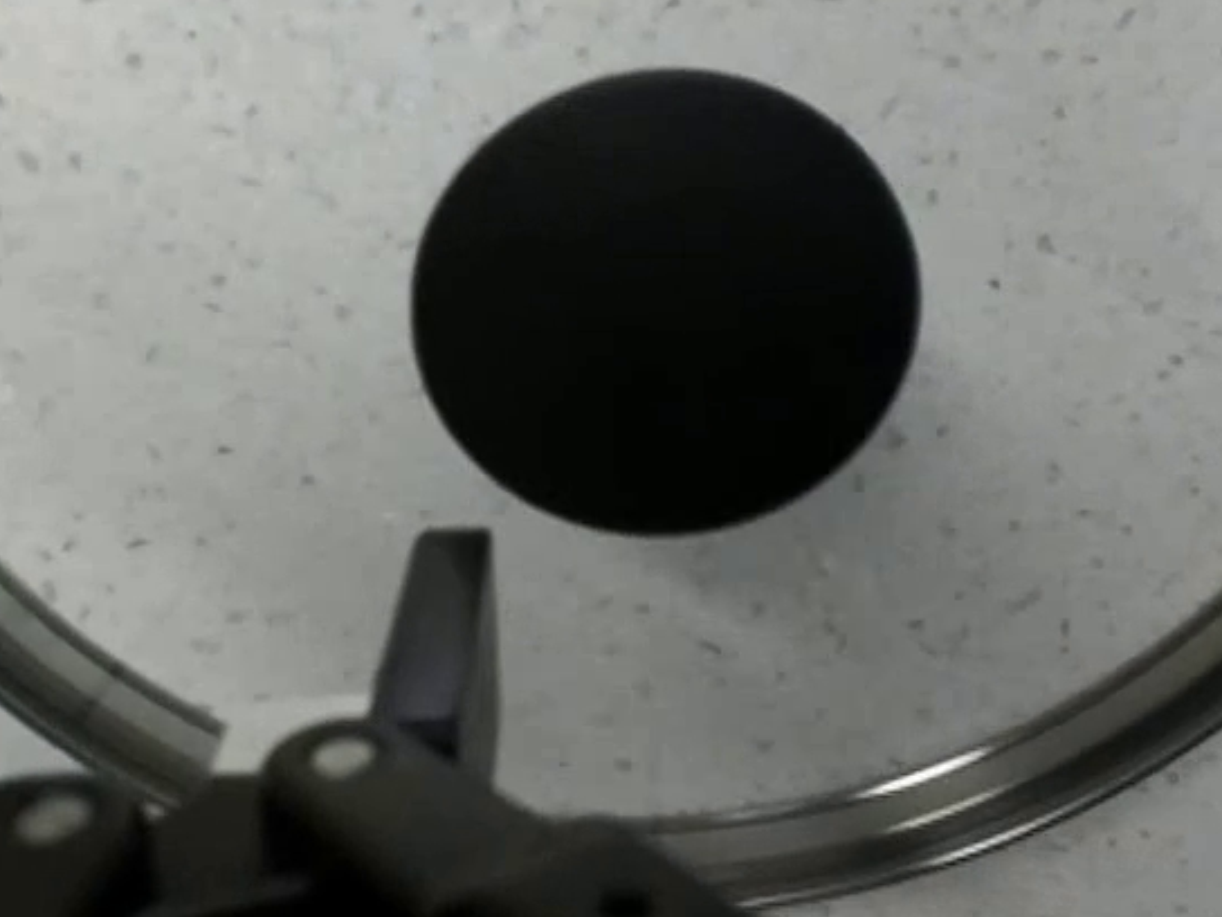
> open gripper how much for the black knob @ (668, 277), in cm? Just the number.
5.7
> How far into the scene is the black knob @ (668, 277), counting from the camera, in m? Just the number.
0.184
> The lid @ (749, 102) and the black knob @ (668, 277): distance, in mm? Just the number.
22
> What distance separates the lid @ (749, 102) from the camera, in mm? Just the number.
175
